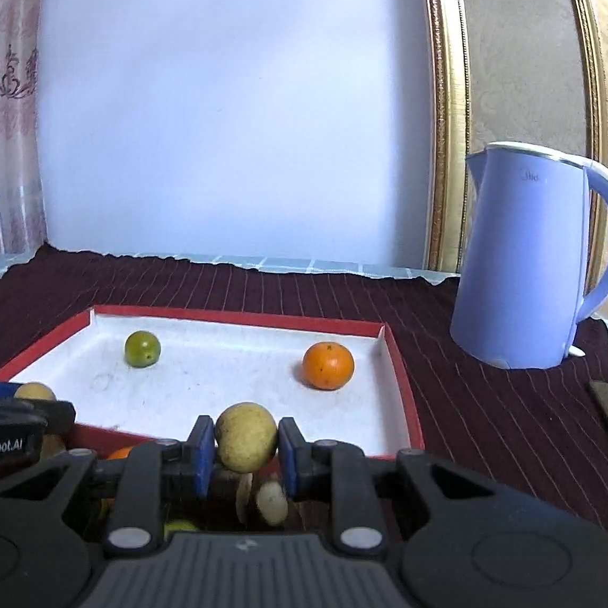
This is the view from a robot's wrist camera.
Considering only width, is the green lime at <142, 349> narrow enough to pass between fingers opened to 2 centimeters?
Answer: No
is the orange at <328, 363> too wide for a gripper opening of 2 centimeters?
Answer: Yes
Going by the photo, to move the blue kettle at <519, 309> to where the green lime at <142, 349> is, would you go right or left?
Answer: Left
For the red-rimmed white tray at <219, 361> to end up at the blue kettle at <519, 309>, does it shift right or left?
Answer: Right
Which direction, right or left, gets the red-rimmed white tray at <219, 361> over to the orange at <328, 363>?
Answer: Right
